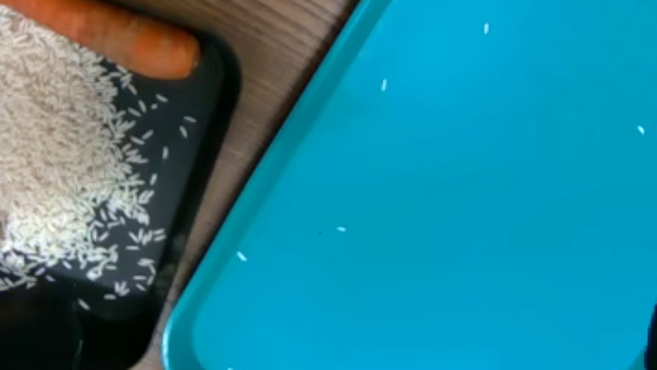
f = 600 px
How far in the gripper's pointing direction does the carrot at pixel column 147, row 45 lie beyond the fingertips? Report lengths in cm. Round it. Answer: 20
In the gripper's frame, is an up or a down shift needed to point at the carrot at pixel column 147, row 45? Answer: down
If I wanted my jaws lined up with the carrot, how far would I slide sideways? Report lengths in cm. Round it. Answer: left: 10
